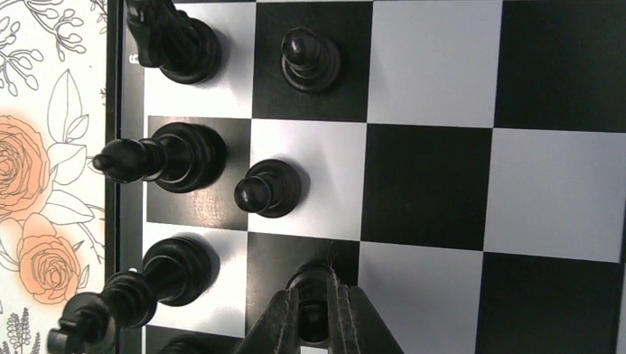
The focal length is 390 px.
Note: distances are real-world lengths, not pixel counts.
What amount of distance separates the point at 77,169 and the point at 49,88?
31 millimetres

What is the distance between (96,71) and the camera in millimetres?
133

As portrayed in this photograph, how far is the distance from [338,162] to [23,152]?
11.9 centimetres

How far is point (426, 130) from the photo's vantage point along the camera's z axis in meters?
0.100

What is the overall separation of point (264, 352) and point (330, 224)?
0.155ft

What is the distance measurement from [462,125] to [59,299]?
15.1 centimetres

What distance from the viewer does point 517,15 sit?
9.4 centimetres

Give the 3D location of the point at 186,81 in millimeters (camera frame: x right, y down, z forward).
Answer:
(-34, -26, 105)

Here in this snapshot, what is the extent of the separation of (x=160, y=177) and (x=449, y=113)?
0.074 metres

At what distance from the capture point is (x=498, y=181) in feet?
0.321

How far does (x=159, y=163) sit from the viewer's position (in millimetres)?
91

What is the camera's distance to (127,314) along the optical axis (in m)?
0.083

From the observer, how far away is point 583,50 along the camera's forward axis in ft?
0.303

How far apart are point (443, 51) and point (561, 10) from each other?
0.029 m

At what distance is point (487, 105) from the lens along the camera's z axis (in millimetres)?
97

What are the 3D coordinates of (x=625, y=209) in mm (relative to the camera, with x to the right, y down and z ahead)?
(76, 8, 93)

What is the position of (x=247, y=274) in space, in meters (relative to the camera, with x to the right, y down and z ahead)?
(-0.019, 0.028, 0.111)

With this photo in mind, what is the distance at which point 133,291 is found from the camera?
0.086m
